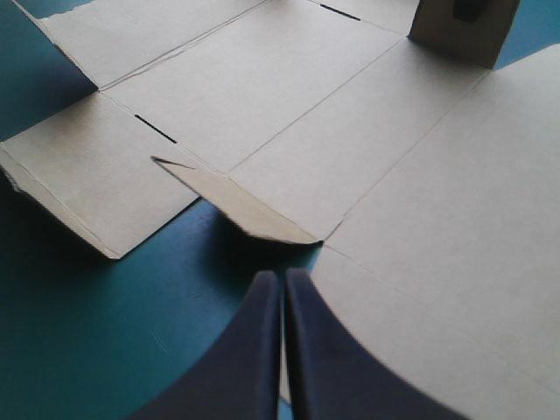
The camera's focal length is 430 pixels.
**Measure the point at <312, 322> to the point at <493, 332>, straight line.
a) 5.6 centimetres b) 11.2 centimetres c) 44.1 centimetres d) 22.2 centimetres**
d

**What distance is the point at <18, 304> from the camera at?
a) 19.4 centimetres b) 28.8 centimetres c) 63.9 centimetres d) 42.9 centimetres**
b

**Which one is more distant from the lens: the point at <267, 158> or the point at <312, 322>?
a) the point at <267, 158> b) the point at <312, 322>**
a

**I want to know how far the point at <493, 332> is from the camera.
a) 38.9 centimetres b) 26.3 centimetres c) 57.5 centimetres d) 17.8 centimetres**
b

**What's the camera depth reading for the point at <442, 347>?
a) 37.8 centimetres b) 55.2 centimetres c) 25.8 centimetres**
c

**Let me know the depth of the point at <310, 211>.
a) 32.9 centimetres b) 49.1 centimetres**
a

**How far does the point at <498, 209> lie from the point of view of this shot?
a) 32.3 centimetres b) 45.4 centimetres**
a

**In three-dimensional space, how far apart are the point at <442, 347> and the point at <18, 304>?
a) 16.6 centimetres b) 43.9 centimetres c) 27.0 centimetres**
c

